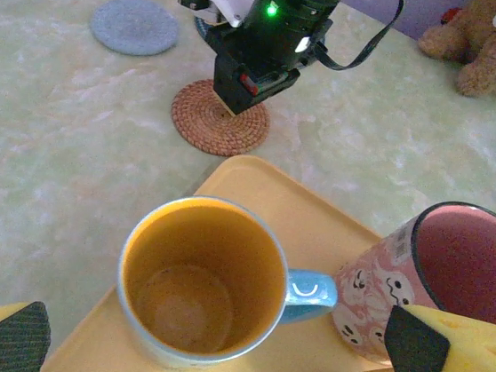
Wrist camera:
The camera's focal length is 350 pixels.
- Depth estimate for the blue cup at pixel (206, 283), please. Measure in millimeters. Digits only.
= 277
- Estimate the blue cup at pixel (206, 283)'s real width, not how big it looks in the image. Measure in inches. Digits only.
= 3
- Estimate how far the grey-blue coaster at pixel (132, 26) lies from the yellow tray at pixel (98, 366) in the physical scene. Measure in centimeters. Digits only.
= 38
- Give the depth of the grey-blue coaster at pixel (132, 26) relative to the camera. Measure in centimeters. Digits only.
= 43
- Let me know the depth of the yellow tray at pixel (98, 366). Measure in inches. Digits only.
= 10
